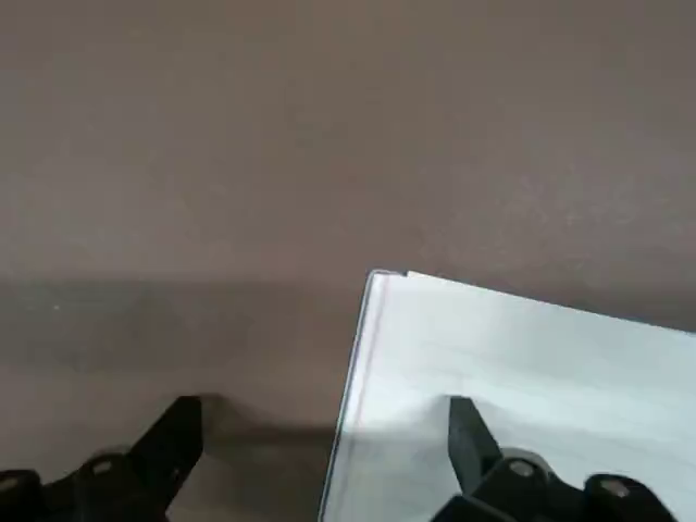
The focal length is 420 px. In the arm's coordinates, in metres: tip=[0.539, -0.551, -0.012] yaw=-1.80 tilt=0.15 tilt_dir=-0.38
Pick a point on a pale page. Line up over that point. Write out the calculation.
Pale page: at (522, 358)
Where the gripper would land: (327, 403)
Offset right in the picture ~ 0.065 m
Offset up in the picture ~ 0.019 m
Picture right, in the arm's axes = (cos(yaw), sin(yaw)) = (cos(-1.80), sin(-1.80)) = (-0.227, -0.974)
Picture up, in the arm's axes = (-sin(yaw), cos(yaw)) = (0.974, -0.227)
Move = offset right * picture right + offset up * picture up = 0.065 * (-0.227, -0.974) + 0.019 * (0.974, -0.227) = (0.004, -0.068) m
Goal = tip + move = (0.539, -0.551) + (0.004, -0.068) = (0.543, -0.619) m
Distance to move = sqrt(0.004**2 + (-0.068)**2) = 0.068 m
Lined up already (within 0.02 m)? 0.068 >= 0.02, so no
